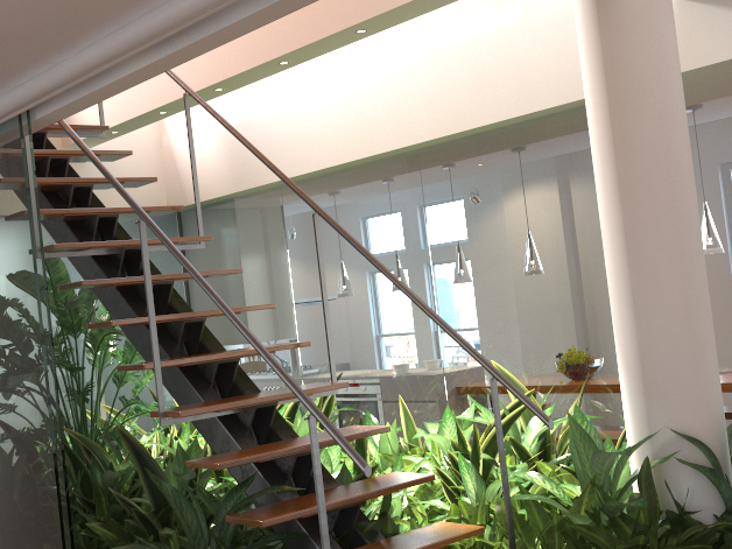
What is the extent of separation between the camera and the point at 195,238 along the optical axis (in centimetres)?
449

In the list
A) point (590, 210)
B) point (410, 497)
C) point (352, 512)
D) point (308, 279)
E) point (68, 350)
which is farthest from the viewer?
point (308, 279)

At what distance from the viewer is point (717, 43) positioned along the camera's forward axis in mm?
4205

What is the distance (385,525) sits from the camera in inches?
142

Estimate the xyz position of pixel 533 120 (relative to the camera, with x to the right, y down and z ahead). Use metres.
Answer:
(0.80, -0.74, 5.05)

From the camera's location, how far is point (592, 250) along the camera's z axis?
16.0 ft

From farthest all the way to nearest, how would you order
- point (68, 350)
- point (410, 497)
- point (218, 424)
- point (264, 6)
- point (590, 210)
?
point (68, 350)
point (590, 210)
point (410, 497)
point (218, 424)
point (264, 6)

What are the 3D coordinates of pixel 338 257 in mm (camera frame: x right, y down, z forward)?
(-164, -104, 6134)

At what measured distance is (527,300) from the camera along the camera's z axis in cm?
515

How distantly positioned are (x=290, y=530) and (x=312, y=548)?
117 mm

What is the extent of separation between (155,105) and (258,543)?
10.4 ft

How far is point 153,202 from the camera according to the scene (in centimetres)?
711

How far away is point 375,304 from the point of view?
5.93 m

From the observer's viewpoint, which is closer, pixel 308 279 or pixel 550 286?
pixel 550 286

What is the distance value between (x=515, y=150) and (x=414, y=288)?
100 centimetres

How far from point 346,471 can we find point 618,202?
1.36m

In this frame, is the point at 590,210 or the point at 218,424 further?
the point at 590,210

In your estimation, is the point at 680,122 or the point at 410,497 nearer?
the point at 680,122

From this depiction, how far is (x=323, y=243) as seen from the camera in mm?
6222

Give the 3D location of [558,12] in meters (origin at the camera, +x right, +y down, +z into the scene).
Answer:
(0.86, -1.18, 4.73)

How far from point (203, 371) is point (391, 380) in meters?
2.14

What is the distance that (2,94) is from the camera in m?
3.49

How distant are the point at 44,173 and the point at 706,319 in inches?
117
